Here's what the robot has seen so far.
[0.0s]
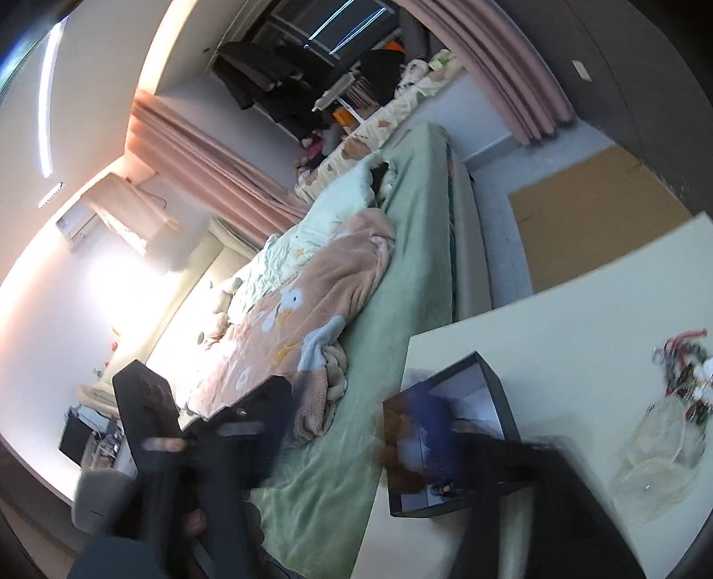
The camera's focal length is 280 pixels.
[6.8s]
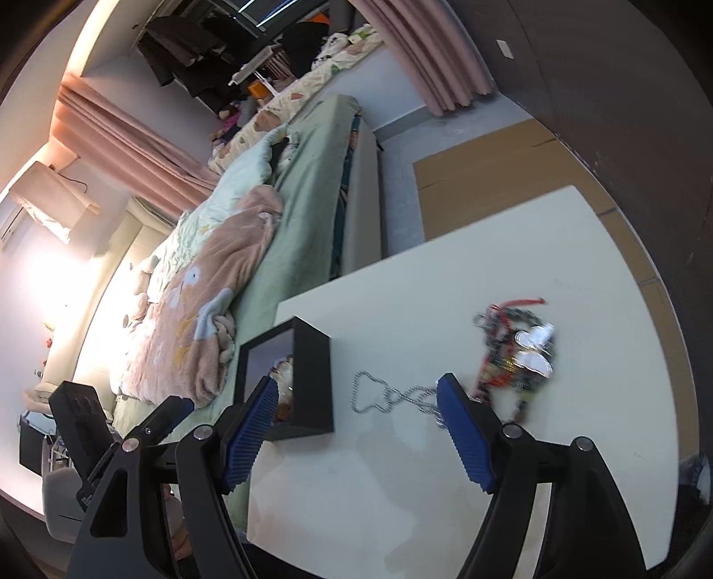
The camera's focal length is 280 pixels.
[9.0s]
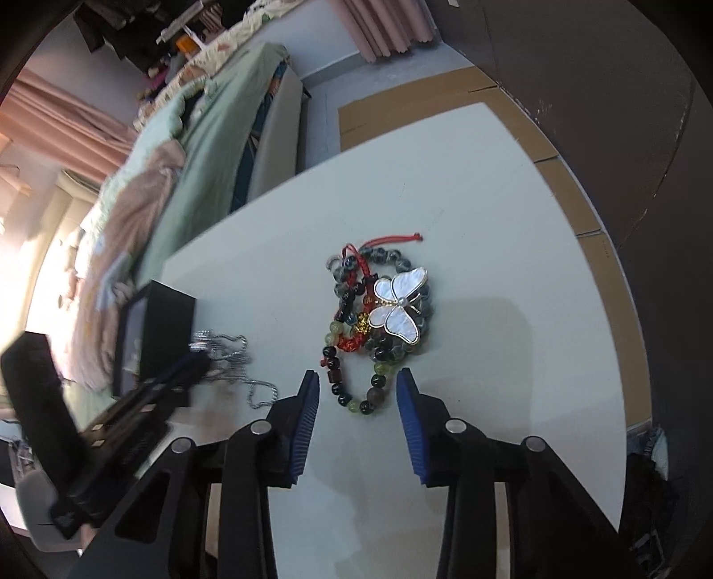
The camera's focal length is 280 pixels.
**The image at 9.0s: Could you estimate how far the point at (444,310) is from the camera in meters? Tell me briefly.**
Around 0.144 m.

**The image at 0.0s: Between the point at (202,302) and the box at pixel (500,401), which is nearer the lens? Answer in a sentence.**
It's the box at pixel (500,401).

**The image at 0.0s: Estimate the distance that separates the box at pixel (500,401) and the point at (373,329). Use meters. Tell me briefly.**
Best guess: 0.292 m.

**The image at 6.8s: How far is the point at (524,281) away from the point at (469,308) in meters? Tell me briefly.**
About 0.058 m.

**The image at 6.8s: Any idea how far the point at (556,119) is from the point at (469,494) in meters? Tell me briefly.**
Just about 1.192 m.

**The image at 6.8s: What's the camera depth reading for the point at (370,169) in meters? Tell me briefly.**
Around 1.093 m.

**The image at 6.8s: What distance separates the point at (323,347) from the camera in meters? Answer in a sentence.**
It's 0.310 m away.

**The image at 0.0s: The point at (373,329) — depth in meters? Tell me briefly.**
Roughly 0.472 m from the viewpoint.

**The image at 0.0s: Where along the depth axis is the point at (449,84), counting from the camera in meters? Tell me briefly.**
1.088 m from the camera.

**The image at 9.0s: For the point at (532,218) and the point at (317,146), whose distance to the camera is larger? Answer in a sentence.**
I think the point at (317,146).

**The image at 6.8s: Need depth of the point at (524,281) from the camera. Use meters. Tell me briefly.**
Depth: 0.211 m.

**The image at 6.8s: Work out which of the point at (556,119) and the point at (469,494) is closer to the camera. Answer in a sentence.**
The point at (469,494) is closer to the camera.

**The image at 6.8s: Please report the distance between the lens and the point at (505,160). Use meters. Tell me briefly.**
Looks like 0.866 m.

